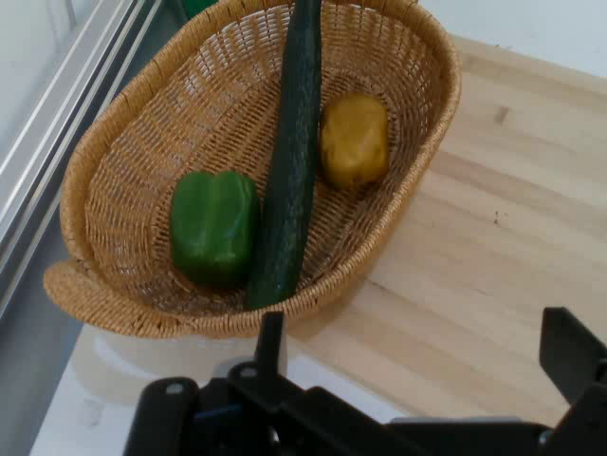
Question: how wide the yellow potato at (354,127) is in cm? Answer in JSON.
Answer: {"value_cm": 5.4}

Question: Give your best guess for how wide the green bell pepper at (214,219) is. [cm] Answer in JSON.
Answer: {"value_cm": 6.5}

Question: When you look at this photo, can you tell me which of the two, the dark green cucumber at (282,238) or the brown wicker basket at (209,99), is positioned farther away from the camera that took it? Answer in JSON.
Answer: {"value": "brown wicker basket"}

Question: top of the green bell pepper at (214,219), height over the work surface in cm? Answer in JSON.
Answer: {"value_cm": 8.1}

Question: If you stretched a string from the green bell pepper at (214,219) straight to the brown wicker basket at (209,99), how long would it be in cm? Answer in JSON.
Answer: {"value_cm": 18.1}

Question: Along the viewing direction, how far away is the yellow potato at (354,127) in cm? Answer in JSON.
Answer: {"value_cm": 46.4}

